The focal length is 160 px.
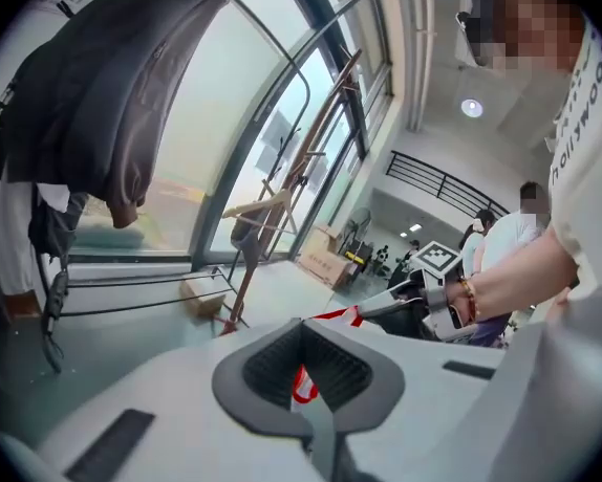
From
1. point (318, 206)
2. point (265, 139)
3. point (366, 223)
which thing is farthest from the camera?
point (366, 223)

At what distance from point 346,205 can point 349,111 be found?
1.83 metres

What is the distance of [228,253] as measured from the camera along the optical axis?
1.48 metres

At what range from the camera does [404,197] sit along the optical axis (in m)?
3.91

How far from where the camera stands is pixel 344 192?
3314mm

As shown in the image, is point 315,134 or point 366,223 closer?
point 315,134

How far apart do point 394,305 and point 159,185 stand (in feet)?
4.10

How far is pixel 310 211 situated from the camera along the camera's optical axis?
2507 mm

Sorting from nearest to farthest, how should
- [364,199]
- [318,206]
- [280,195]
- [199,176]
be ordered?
[280,195]
[199,176]
[318,206]
[364,199]

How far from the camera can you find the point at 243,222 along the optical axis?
56.1cm

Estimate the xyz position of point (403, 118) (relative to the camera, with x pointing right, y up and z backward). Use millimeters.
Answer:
(3000, 3632, -3510)

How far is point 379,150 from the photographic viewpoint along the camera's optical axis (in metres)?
3.05

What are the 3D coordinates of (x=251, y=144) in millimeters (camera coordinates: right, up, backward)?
(-374, 733, -1061)

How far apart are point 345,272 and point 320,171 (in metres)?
1.63

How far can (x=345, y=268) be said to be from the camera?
2.38 metres

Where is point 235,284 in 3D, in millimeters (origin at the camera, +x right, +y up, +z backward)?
(-581, -385, -1315)

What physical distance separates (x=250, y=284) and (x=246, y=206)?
1.16m

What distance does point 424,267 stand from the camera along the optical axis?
20.5 cm

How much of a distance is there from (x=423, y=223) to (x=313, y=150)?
494.9cm

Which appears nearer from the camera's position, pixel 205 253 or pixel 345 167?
pixel 205 253

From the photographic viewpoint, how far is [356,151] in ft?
9.56

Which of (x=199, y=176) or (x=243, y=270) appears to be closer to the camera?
(x=199, y=176)

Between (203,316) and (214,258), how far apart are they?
2.092ft
